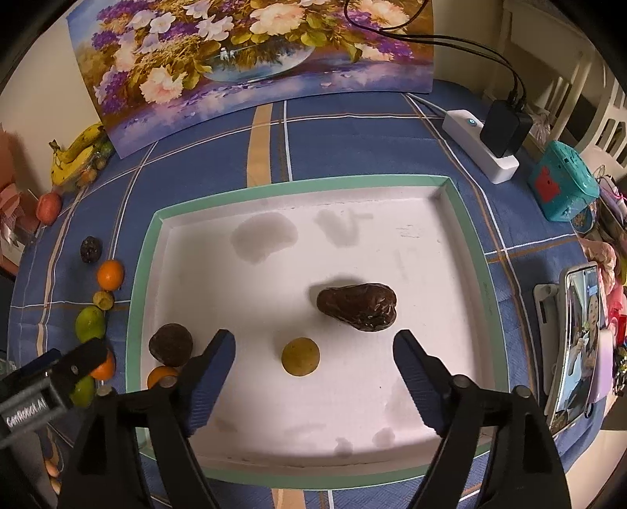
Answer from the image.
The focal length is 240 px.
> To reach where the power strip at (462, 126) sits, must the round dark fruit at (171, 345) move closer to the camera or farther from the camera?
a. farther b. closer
a
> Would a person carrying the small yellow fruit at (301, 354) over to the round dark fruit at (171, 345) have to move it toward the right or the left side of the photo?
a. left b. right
a
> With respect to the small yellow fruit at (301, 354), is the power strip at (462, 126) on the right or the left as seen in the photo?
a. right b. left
a
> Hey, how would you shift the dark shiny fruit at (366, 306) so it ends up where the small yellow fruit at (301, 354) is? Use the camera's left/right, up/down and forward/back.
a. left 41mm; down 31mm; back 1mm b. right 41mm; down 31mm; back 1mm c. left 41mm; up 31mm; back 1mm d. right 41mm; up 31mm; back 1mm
a
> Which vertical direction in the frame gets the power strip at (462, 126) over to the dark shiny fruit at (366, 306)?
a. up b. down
b
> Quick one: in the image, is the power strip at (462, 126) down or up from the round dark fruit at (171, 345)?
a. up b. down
a
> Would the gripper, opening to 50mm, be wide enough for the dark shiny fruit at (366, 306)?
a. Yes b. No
a
